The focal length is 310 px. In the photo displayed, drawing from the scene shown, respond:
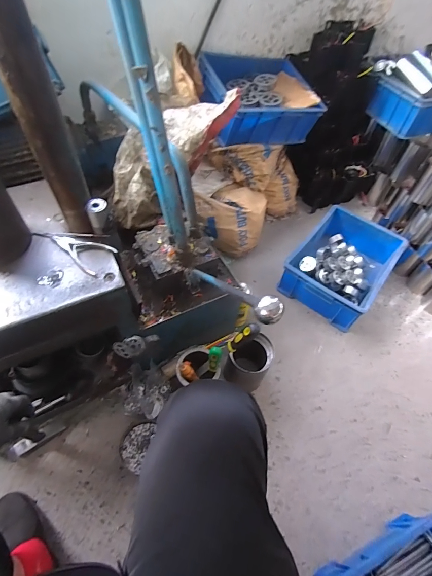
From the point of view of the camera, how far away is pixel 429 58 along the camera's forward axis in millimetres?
1134

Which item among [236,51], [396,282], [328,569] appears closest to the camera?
[328,569]

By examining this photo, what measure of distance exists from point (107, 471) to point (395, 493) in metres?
0.728

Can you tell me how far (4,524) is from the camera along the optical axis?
0.674 metres

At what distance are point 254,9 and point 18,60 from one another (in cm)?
99.3

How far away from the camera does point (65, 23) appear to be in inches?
33.58

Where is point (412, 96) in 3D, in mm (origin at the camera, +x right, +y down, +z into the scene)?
(702, -686, 1108)

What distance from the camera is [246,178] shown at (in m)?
1.120

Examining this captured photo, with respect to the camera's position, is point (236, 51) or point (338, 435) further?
point (236, 51)

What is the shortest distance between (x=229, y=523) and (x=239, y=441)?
8.6 centimetres

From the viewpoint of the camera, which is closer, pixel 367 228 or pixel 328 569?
pixel 328 569

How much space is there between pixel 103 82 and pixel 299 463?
4.189ft

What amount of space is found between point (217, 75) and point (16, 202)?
780 millimetres

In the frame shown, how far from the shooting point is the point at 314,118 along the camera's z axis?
1115 mm

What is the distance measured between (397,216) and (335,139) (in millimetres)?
413

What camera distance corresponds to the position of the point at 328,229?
124.5 centimetres

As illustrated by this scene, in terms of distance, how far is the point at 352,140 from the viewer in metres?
1.326

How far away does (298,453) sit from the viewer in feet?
2.712

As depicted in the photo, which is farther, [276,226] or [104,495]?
[276,226]

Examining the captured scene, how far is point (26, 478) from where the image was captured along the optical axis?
0.755m

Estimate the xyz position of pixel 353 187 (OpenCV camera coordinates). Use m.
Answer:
(0.621, -0.454, 1.398)

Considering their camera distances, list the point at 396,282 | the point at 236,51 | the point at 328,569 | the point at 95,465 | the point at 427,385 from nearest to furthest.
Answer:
the point at 328,569
the point at 95,465
the point at 427,385
the point at 236,51
the point at 396,282

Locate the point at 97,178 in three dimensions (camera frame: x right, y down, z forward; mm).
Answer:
(-376, -347, 984)
